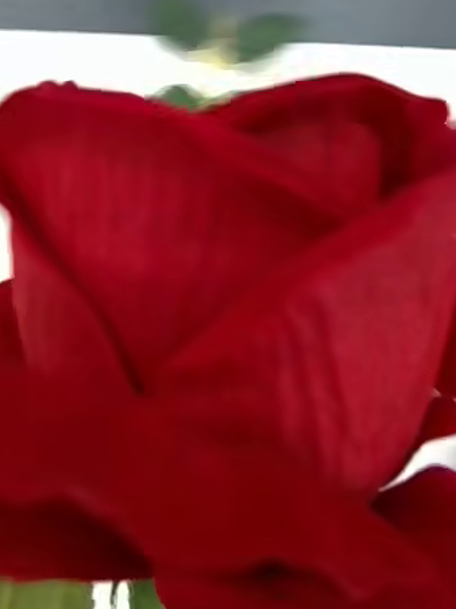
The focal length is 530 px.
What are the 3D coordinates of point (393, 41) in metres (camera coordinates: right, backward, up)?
(0.098, -0.317, 0.157)

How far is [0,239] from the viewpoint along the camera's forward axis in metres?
0.278

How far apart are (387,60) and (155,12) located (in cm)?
13.8

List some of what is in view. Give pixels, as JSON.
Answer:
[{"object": "red bloom", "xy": [251, 365]}]

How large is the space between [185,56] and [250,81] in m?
0.039

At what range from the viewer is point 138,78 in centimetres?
29.4

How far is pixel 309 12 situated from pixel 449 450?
263 mm

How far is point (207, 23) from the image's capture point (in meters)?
0.297

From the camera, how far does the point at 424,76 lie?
316 millimetres

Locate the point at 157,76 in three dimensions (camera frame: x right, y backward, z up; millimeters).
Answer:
(-40, -295, 129)

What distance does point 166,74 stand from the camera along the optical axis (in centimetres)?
29.5

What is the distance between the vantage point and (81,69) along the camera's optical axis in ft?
0.951

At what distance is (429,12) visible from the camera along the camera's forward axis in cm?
32.1

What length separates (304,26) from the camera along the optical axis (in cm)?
30.7
